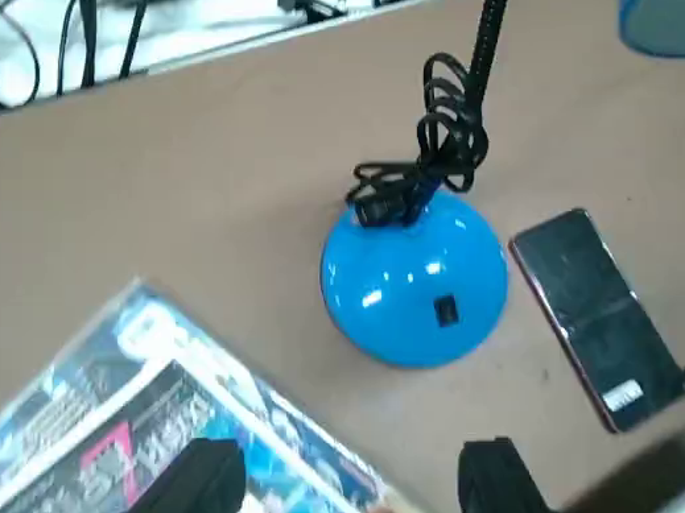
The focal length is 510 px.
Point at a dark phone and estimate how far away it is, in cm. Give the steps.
Location: (632, 377)
Edges: (546, 222), (653, 414)
Size in the image = √((653 - 546)² + (414 - 222)²) = 220 px
True size ≈ 16.7 cm
Depth = focal length × true size / size in the image = 510 × 16.7 / 220 = 38.7 cm
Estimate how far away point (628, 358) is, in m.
0.388
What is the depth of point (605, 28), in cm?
47.7
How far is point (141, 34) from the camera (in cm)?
40.7
